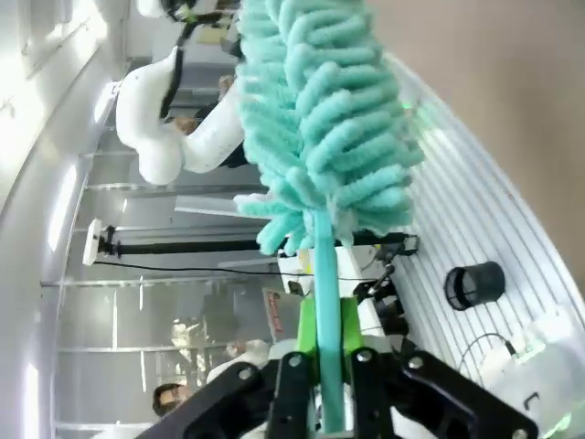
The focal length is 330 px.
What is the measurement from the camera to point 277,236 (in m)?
0.148

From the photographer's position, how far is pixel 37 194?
228.1 centimetres

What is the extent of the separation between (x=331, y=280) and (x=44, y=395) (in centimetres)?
298.1

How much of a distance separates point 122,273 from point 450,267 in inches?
111.18

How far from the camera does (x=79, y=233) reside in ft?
9.351

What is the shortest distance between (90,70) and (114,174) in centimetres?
129.7

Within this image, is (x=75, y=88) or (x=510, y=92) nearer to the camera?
(x=510, y=92)

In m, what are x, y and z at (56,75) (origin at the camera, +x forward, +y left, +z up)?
(2.269, 2.069, 1.381)

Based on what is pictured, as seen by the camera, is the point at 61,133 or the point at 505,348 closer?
the point at 505,348

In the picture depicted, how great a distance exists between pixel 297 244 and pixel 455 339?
630 millimetres

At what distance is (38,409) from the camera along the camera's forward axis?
1835 mm

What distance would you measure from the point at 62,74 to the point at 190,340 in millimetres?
2753

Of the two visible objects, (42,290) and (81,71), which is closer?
(42,290)

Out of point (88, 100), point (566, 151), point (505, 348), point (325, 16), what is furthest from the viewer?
point (88, 100)

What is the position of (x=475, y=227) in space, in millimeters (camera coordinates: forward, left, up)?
(584, -377, 2)

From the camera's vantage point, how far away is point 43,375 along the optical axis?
2013 mm

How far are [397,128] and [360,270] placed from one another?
79.3 centimetres

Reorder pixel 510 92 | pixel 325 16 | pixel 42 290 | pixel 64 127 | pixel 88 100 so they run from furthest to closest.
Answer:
1. pixel 88 100
2. pixel 64 127
3. pixel 42 290
4. pixel 510 92
5. pixel 325 16

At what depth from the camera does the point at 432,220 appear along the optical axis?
709mm

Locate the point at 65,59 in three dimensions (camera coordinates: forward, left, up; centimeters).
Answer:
(238.4, 209.6, 160.5)

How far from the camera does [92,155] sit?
3.396 metres

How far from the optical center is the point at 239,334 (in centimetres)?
281.7

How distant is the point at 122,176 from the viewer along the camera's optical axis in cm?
338.4
